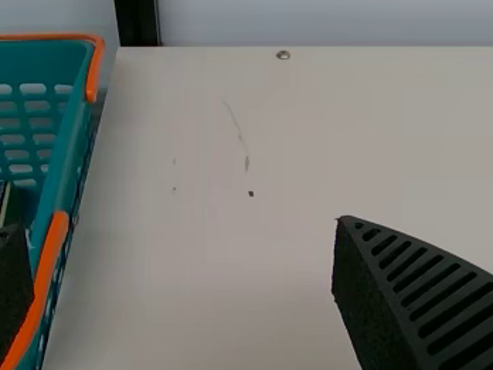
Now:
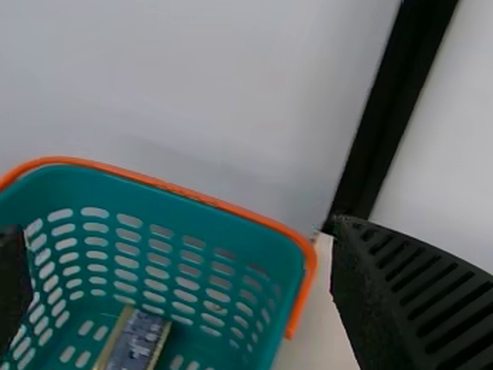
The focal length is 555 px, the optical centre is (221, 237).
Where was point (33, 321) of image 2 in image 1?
out of view
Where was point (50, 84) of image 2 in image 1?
out of view
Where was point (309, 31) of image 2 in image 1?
out of view
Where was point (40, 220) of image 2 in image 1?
out of view
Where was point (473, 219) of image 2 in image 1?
out of view
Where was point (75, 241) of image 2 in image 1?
out of view
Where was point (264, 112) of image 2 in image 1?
out of view
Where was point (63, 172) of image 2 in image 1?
out of view
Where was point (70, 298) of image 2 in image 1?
out of view
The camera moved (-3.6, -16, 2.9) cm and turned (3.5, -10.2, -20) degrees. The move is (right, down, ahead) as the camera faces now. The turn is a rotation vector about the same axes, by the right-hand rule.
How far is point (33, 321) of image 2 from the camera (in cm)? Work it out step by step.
Match in image 1: out of view, so can't triangulate
Estimated depth ≈ 53.8 cm
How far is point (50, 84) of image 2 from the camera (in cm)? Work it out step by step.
Match in image 1: out of view, so can't triangulate
Estimated depth ≈ 62.2 cm
